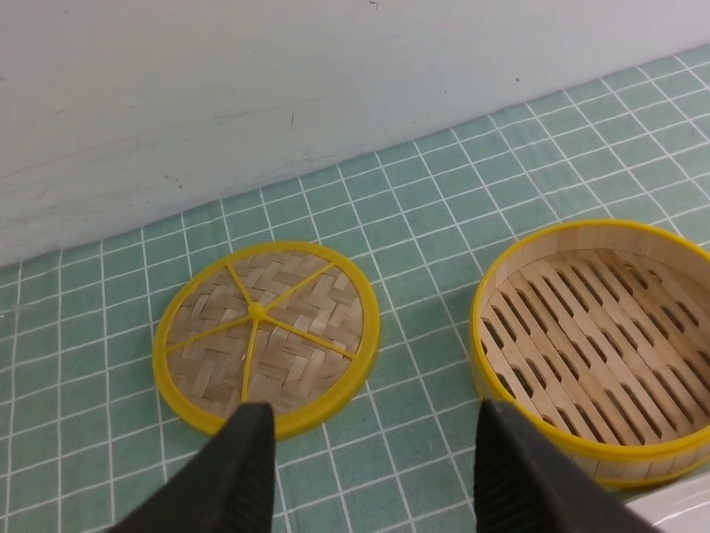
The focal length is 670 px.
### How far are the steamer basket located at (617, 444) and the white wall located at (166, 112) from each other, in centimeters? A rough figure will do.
53

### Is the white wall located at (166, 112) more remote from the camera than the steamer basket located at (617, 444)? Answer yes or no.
yes

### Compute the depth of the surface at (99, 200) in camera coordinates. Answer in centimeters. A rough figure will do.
77

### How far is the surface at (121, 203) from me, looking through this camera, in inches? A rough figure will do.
31

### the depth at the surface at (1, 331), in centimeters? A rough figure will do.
75

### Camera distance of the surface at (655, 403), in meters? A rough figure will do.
0.55

